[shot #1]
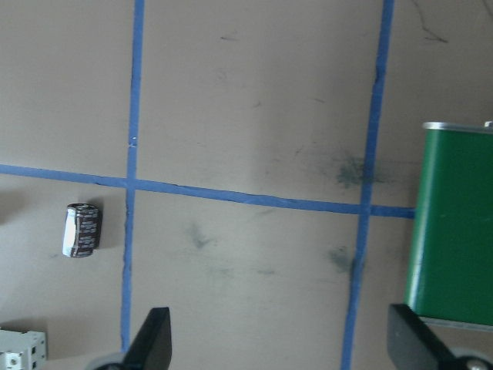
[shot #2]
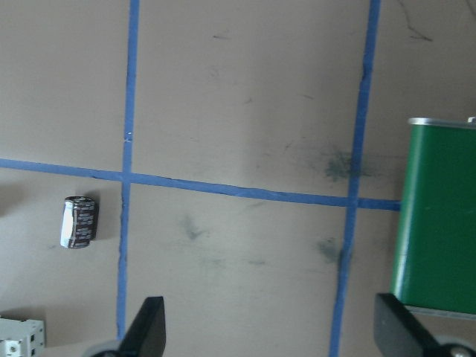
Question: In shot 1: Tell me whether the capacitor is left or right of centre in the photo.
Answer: Left.

